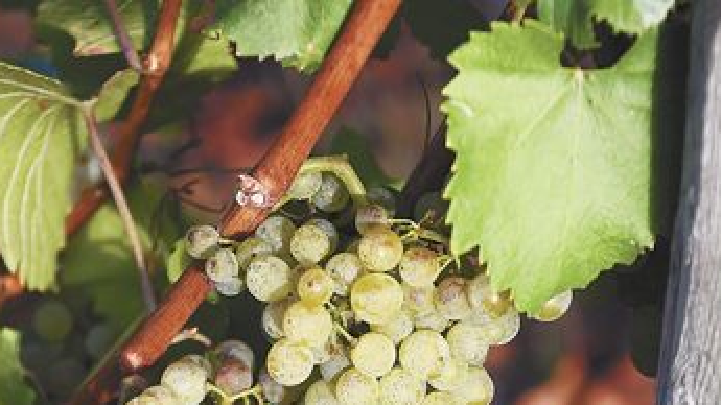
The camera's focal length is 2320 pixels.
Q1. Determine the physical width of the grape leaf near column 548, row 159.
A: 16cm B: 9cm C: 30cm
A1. B

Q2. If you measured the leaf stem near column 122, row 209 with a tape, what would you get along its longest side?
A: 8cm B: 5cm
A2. A

